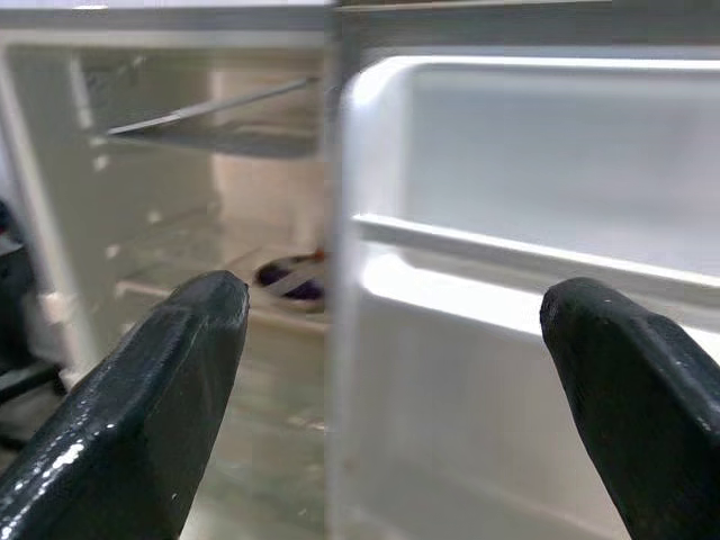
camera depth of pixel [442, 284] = 25.0 centimeters
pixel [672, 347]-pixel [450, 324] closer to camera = pixel [672, 347]
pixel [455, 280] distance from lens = 24.8 centimeters
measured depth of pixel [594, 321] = 8.0 centimeters
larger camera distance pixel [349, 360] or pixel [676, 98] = pixel [349, 360]
